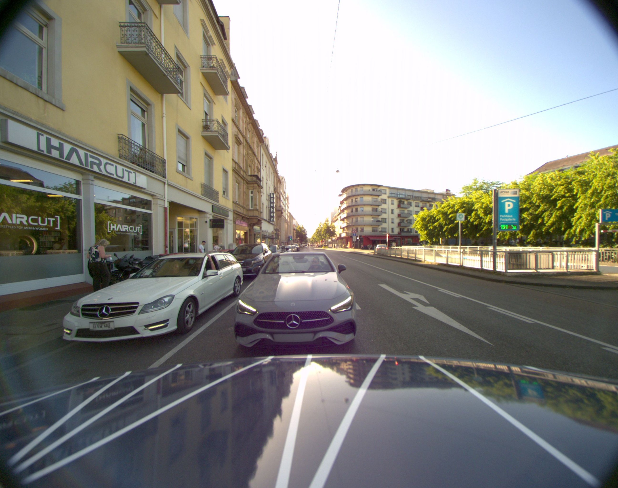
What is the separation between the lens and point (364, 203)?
59.8 metres

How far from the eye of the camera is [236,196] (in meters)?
20.7

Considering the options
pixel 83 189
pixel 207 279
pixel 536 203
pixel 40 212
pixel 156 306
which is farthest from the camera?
pixel 536 203

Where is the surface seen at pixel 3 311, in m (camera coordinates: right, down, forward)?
(-6.71, 1.43, 4.75)

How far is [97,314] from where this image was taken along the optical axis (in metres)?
3.23

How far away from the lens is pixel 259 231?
2586 centimetres

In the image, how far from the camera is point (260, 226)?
2956 centimetres

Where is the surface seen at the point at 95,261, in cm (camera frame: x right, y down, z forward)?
(-599, 44, 605)

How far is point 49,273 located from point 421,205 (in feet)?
256

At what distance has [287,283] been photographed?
156 inches

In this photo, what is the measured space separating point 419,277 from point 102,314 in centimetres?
1125

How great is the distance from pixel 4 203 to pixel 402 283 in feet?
53.1

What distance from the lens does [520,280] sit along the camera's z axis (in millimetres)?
8995

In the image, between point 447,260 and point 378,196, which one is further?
point 378,196

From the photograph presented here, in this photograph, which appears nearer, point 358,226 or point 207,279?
point 207,279

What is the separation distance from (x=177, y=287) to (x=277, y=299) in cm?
237

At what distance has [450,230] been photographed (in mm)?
28905

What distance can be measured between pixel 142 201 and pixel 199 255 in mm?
4592

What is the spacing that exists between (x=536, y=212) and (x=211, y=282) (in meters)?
26.2

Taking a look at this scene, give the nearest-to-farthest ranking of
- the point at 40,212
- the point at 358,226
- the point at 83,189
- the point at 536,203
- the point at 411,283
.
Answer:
the point at 83,189 → the point at 411,283 → the point at 40,212 → the point at 536,203 → the point at 358,226

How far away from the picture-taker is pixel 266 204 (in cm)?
3408

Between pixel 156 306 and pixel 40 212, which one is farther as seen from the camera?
pixel 40 212

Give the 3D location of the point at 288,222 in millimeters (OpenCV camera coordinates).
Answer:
(-7019, -7899, 70638)
